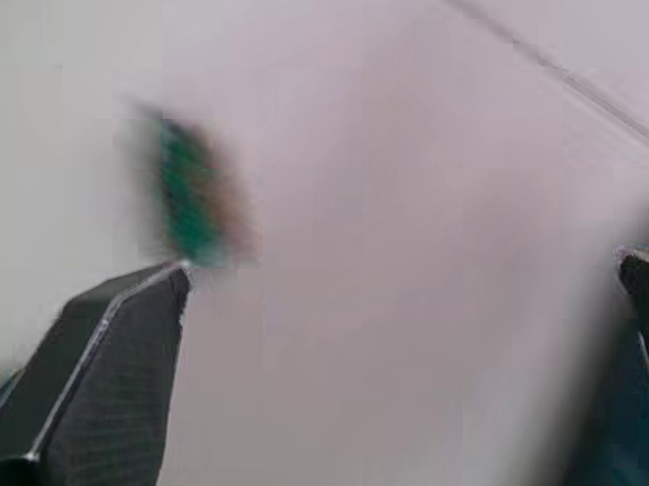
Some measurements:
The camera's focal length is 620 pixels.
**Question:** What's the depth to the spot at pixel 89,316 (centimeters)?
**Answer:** 7.4 centimeters

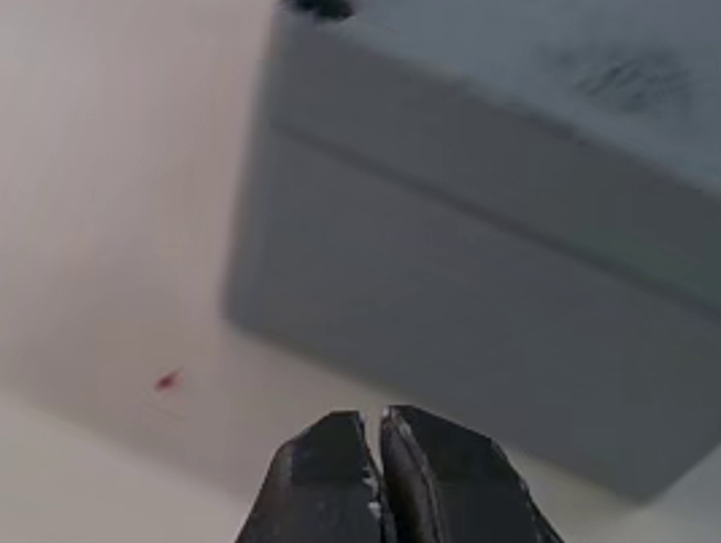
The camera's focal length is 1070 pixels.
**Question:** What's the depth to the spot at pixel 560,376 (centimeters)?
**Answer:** 12.9 centimeters

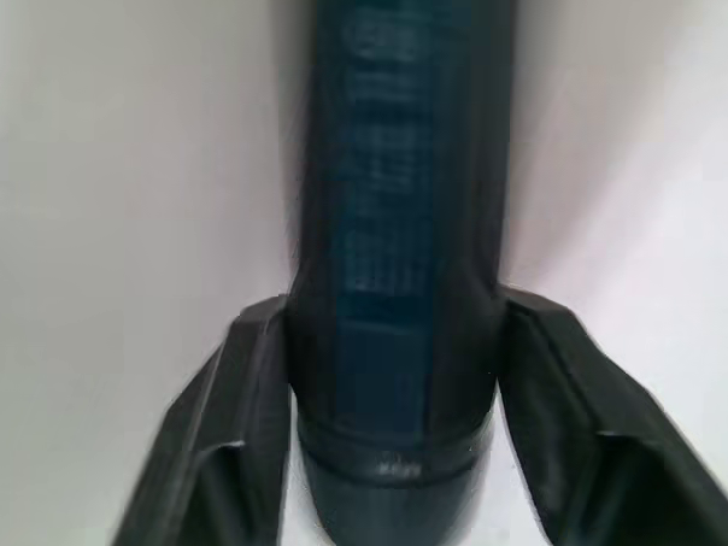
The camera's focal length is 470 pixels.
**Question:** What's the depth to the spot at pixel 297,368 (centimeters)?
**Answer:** 7.9 centimeters

